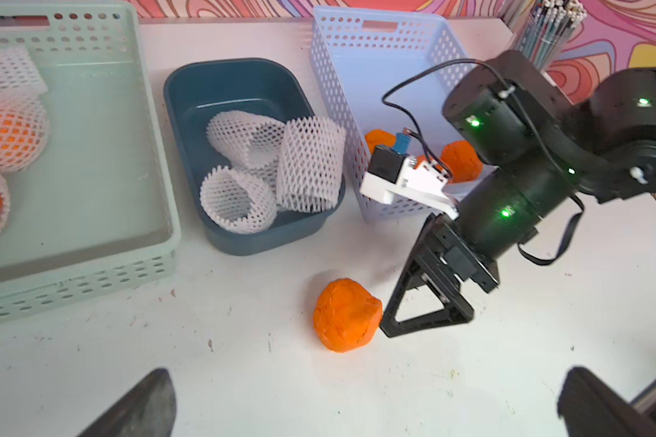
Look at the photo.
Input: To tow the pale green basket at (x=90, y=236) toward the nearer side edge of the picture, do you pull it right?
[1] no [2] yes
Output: [1] no
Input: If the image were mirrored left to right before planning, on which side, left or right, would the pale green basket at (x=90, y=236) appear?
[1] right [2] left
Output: [1] right
